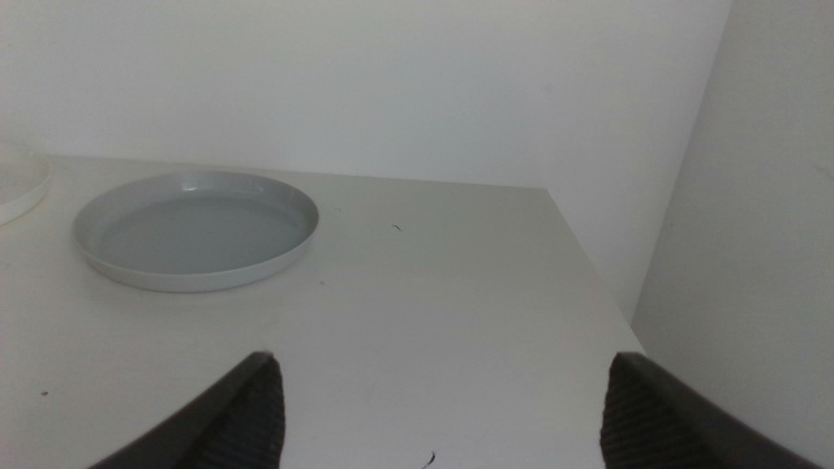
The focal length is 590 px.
**Give the distance from the end effector fingertips to the grey bowl at (196,231). Round it. Tell me briefly.**
0.43 meters.

